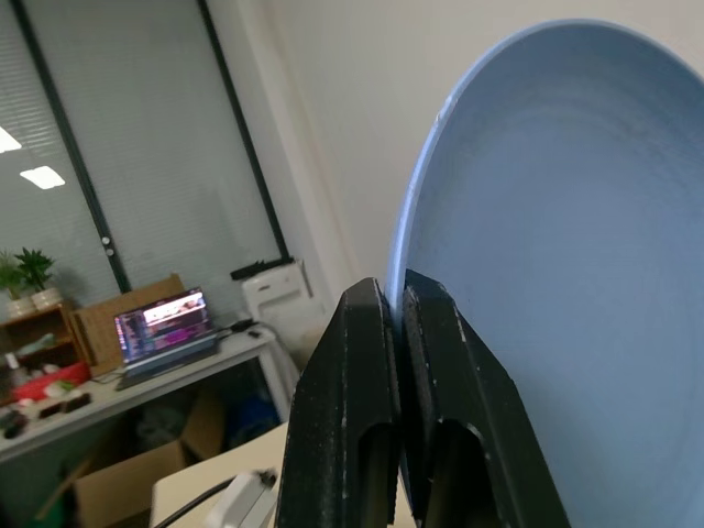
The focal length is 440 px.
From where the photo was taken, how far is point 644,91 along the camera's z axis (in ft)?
0.50

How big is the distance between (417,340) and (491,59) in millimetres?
80

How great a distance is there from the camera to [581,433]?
129 millimetres

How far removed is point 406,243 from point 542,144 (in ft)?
0.26

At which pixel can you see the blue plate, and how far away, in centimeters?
[550,220], 13.7 centimeters

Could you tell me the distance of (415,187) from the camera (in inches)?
3.55

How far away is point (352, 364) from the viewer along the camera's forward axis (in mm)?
67

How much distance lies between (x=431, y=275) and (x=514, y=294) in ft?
0.10

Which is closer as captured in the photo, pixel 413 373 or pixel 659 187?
pixel 413 373

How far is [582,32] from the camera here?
0.13 m

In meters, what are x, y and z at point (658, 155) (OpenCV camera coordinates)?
(0.116, -0.041, 0.161)

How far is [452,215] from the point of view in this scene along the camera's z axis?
11.8 centimetres

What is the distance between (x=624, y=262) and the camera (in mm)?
149

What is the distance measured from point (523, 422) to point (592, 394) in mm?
89

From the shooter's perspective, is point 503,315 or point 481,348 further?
point 503,315

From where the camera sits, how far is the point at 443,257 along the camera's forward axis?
0.12m

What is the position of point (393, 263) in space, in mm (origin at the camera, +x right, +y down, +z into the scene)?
(9, 0, 87)
